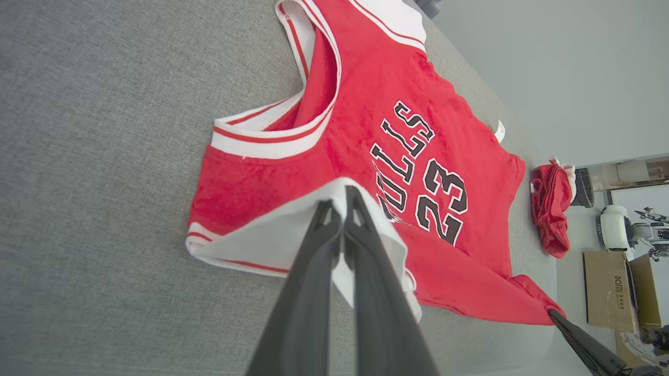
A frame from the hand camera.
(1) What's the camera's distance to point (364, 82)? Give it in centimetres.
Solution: 25.0 centimetres, roughly.
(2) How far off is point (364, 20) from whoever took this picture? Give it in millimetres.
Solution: About 261 millimetres from the camera.
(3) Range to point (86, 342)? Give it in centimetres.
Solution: Close to 13.7 centimetres.
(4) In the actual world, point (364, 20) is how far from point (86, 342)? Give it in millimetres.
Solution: Roughly 335 millimetres in a straight line.
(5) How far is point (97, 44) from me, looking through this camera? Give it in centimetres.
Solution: 14.1 centimetres.
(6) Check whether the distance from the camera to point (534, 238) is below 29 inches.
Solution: Yes.
